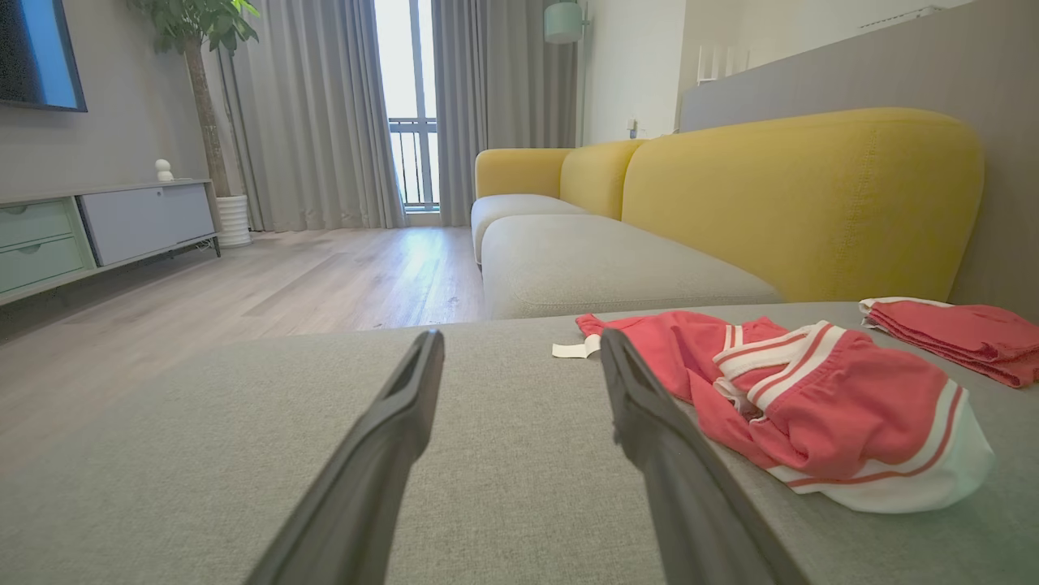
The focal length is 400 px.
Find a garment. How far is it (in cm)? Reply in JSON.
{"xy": [803, 397], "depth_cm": 22.8}
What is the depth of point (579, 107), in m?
3.53
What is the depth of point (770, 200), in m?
0.86
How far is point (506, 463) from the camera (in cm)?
26.4
